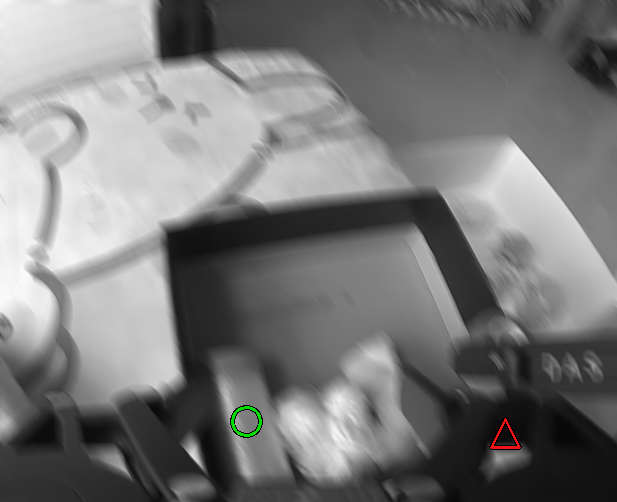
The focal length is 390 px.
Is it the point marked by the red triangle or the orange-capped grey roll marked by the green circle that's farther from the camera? The more distant is the orange-capped grey roll marked by the green circle.
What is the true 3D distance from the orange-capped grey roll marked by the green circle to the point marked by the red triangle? About 15.8 centimetres.
